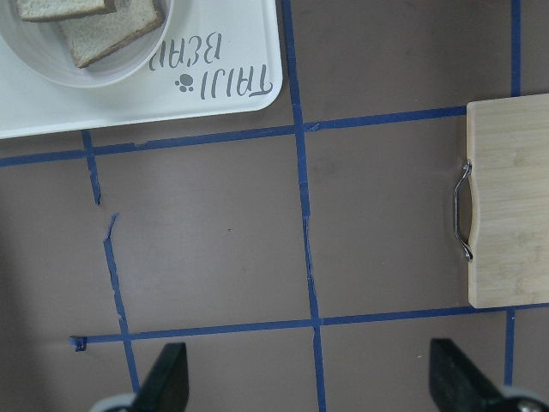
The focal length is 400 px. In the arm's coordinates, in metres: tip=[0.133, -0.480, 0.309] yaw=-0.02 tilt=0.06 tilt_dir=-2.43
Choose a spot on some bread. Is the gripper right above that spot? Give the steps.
Bread: at (96, 36)
Going straight down, the gripper lands at: (298, 215)
Gap right in the image ≈ -0.209 m
Gap up in the image ≈ 0.198 m
Image right, in the arm's axes = (cos(yaw), sin(yaw)) = (cos(-0.02), sin(-0.02)) = (1.000, -0.020)
Image up, in the arm's axes = (-sin(yaw), cos(yaw)) = (0.020, 1.000)
Move = gap right × image right + gap up × image up = -0.209 × (1.000, -0.020) + 0.198 × (0.020, 1.000) = (-0.205, 0.202) m
Target = tip + move = (0.133, -0.480) + (-0.205, 0.202) = (-0.072, -0.278) m
Distance to move = √((-0.205)² + 0.202²) = 0.288 m
Lined up (within 0.02 m)? 0.288 ≥ 0.02, so no
